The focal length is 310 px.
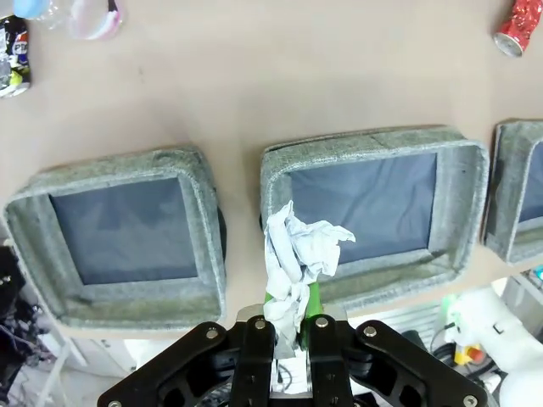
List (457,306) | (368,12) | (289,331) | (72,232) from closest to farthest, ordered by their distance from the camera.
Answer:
1. (289,331)
2. (368,12)
3. (72,232)
4. (457,306)

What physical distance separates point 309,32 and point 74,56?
30.0 cm

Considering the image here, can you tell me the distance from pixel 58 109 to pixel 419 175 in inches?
20.01

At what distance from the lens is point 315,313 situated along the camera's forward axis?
12.3 centimetres

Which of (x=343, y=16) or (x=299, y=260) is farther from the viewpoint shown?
(x=343, y=16)

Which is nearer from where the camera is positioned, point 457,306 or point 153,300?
point 153,300

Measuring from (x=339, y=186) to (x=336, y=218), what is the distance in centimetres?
4.7

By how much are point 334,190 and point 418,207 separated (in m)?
0.138

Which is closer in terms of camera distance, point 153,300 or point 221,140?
point 221,140

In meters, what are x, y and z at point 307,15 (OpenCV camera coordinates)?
(0.038, -0.229, 0.315)

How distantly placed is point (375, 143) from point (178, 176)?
0.238 meters

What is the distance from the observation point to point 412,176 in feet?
1.319

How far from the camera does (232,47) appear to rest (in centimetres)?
32.5

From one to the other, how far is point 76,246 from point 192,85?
0.974 feet

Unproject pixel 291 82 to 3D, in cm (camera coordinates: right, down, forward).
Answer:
(1.9, -15.0, 34.7)

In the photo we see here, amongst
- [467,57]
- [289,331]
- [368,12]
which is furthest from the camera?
[467,57]

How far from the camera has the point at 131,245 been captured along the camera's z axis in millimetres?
409

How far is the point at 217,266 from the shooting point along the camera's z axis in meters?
0.350

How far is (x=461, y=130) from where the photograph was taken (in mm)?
386

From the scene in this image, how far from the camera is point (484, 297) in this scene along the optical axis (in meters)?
0.646

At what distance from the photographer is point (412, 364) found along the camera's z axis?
3.22 inches

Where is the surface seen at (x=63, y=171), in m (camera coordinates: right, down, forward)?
(-0.279, -0.048, 0.336)

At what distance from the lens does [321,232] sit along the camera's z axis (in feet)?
0.449
